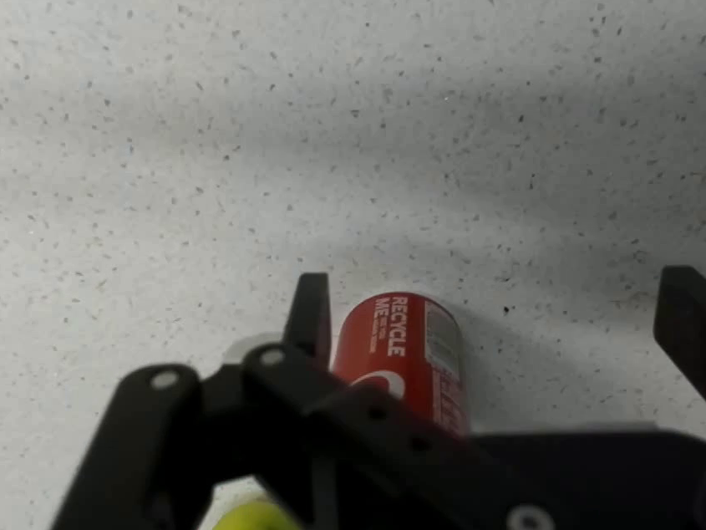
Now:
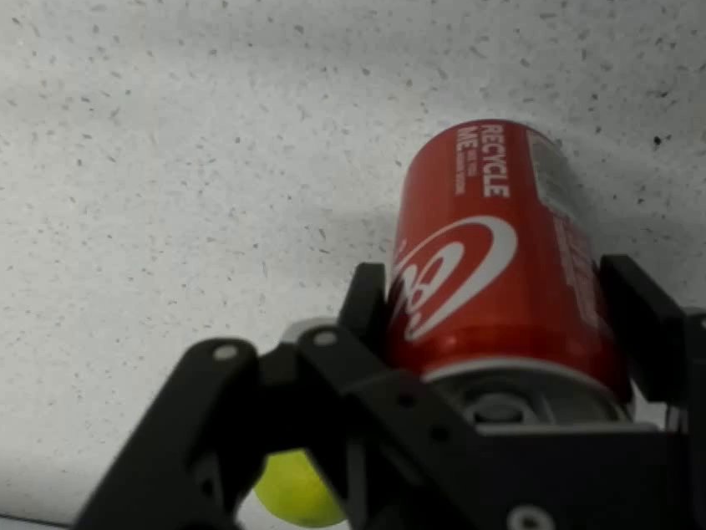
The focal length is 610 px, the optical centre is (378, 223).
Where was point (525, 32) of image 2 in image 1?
[412, 238]
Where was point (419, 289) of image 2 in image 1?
hidden
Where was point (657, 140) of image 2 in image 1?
[506, 309]
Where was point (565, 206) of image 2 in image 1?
[437, 365]
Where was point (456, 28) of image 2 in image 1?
[364, 233]
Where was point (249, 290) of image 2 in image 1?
hidden
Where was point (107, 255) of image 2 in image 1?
[78, 394]
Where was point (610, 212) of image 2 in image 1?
[479, 358]
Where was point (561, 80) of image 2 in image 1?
[437, 269]
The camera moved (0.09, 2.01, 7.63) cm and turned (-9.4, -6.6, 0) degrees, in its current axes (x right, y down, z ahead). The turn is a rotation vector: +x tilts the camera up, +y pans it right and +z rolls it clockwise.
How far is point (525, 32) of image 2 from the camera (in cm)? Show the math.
Match in image 1: (412, 238)
Lens distortion: small
With the camera's turn undone = (412, 238) rotated by (9.4, 6.6, 0) degrees = (484, 137)
Disparity in y = 137 - 32 = 105 px
Pixels from centre = 137 - 223 = -86 px
Depth = (focal length * move down - pixels from centre * move ahead) / disparity = (610 * 2.01 - (-86) * 7.63) / 105 = (1226.1 - (-656.18)) / 105 = 1882.28 / 105 = 17.9 cm
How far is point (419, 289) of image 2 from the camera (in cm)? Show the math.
Match in image 1: hidden, so can't triangulate
Depth ≈ 14.3 cm
